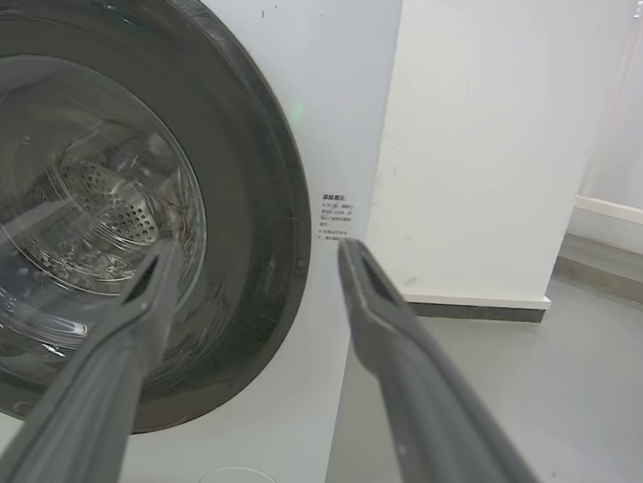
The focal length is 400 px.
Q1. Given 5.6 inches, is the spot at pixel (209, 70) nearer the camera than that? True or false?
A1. False

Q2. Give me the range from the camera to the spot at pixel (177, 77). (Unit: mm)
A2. 303 millimetres

